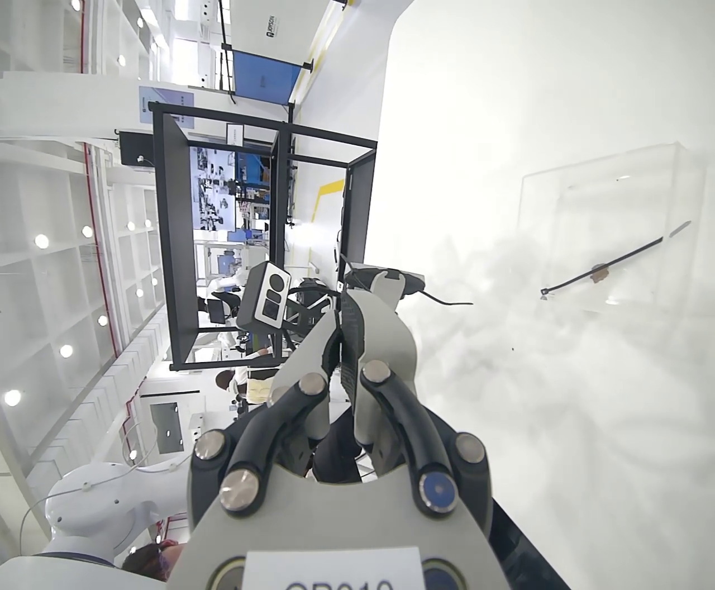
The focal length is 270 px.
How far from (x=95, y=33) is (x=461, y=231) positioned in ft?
14.908

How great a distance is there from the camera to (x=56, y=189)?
2613 millimetres

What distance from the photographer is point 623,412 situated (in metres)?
0.169

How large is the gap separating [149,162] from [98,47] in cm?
130.4

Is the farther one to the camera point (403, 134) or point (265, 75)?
point (265, 75)

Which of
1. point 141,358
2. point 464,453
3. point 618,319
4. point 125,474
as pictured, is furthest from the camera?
point 141,358

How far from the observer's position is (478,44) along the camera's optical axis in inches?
11.13

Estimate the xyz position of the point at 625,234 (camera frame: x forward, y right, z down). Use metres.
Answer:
(0.170, 0.191, -0.039)

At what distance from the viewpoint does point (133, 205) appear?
3980 mm

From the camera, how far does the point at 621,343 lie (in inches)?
6.79

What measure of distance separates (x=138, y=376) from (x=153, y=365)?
648 mm

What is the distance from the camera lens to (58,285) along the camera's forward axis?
2652 millimetres

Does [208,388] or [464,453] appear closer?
[464,453]

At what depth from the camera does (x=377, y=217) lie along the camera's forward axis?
52.7 centimetres

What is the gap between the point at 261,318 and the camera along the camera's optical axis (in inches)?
9.61

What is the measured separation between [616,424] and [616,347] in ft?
0.179

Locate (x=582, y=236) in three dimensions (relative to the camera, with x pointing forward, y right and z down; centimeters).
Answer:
(19.7, 18.1, -4.2)

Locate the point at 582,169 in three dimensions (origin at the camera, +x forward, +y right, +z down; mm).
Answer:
(194, 183, -94)

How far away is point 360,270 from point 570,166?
19.3 cm

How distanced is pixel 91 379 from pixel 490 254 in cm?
439.9

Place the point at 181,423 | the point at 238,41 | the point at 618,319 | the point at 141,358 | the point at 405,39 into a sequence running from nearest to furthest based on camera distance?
the point at 618,319 < the point at 405,39 < the point at 238,41 < the point at 141,358 < the point at 181,423

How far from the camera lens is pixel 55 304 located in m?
2.576

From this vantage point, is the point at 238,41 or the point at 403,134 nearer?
the point at 403,134
